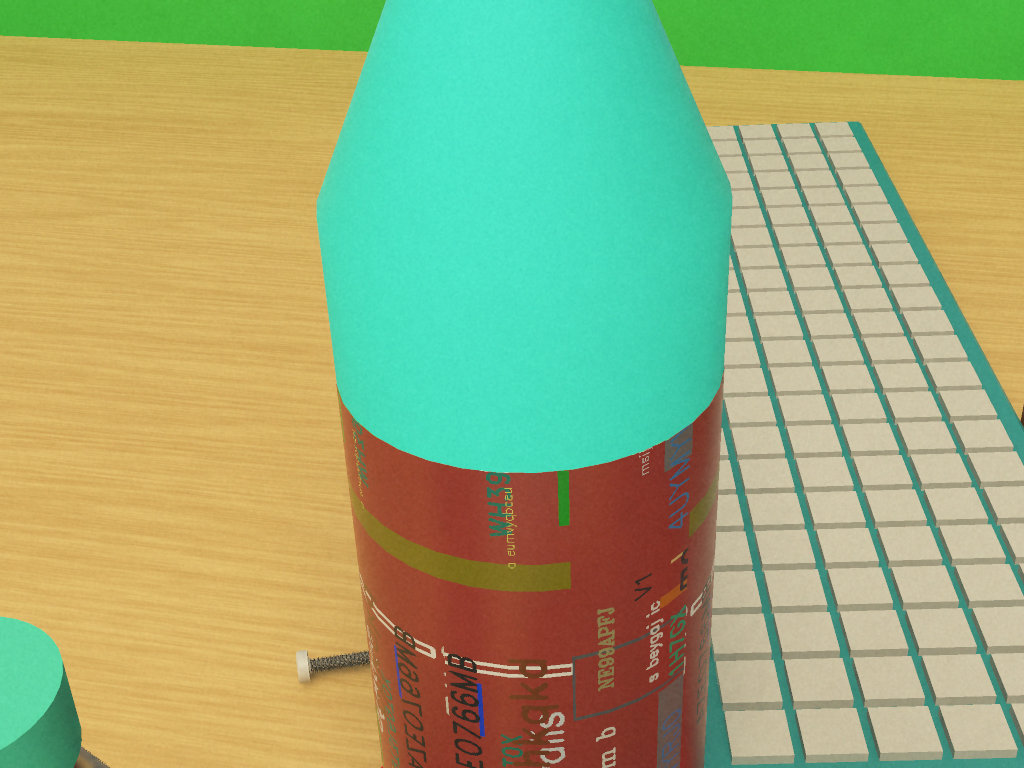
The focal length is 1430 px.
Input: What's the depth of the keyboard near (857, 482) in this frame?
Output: 47.0 centimeters
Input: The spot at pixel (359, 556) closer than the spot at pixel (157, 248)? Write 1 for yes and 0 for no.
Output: 1
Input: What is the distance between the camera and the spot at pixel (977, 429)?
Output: 48.7 centimeters
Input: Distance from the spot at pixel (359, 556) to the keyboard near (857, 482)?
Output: 22.7 centimeters
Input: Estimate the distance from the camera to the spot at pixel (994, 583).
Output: 42.1 centimeters
